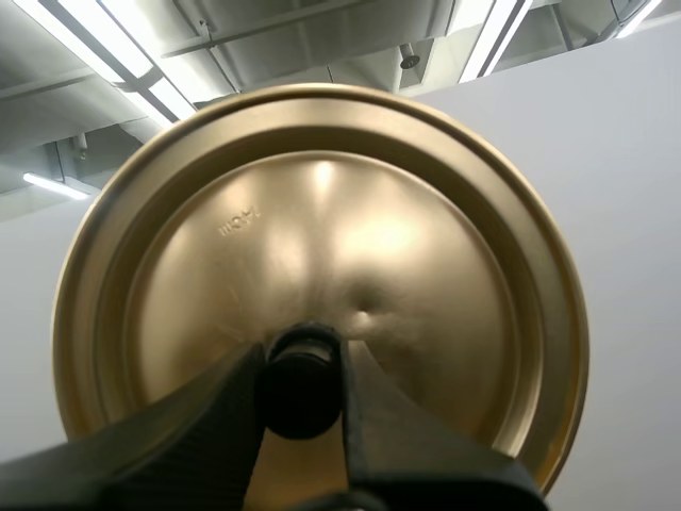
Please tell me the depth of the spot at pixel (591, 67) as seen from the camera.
Around 42.7 cm.
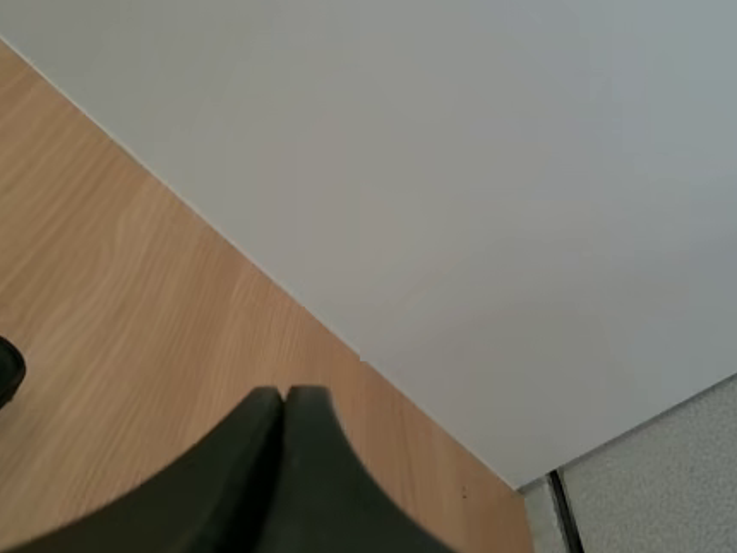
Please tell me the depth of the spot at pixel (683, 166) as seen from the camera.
Around 40.8 cm.
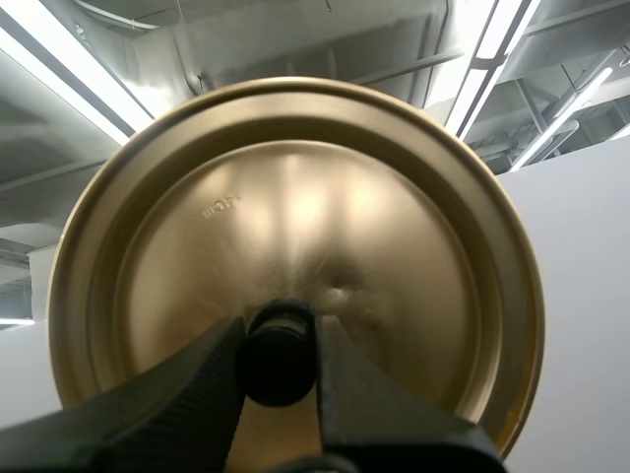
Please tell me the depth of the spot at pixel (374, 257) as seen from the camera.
Around 15.5 cm.
